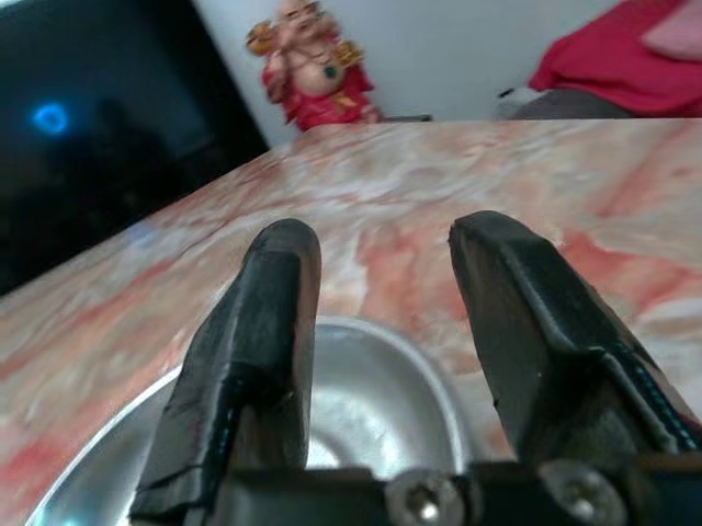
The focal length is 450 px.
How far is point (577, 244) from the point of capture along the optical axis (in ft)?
0.819

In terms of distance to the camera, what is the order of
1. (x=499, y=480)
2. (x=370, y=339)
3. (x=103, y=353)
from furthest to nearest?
(x=103, y=353), (x=370, y=339), (x=499, y=480)

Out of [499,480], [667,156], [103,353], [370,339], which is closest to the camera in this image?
[499,480]

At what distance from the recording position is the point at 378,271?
320mm

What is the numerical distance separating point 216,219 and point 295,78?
556 millimetres

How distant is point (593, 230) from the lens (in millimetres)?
254

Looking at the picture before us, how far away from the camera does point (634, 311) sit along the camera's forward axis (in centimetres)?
19.2

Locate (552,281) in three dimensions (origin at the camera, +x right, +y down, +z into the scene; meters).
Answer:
(0.030, 0.003, 0.066)

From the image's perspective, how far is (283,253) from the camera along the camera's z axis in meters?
0.076

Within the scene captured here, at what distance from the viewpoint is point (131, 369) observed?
351mm

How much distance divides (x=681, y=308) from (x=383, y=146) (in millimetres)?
480

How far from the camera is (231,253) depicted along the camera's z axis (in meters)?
0.502

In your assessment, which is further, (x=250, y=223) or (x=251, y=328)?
(x=250, y=223)

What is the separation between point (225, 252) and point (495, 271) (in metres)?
0.474

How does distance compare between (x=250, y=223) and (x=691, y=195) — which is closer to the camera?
(x=691, y=195)

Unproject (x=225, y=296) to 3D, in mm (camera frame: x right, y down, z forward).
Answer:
(-20, 6, 70)

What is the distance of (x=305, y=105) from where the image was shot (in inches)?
41.97

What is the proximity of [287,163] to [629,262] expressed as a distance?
664 mm

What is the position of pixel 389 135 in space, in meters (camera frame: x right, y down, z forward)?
(0.058, -0.186, 0.654)

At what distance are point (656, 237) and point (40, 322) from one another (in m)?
0.678

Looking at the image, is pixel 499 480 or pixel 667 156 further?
pixel 667 156

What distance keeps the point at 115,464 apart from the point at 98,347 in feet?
0.845

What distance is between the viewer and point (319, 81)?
1.022 meters
